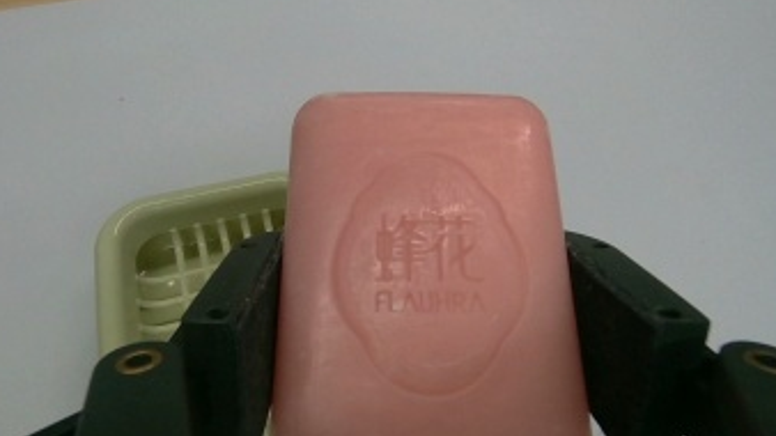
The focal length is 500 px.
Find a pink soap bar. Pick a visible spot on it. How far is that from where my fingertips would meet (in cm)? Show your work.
Where the fingertips would meet: pixel (407, 272), depth ≈ 11.4 cm
Pink soap bar: pixel (430, 407), depth ≈ 6.9 cm
Ahead = object depth − fingertip depth = 6.9 − 11.4 = -4.5 cm
Right of the fingertips ≈ -0.1 cm
Down from the fingertips ≈ 1.6 cm
Total distance = √(ahead² + right² + down²) = √((-4.5)² + (-0.1)² + 1.6²) = 4.8 cm
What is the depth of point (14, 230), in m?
0.205
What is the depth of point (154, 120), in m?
0.242
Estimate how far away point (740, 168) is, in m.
0.256
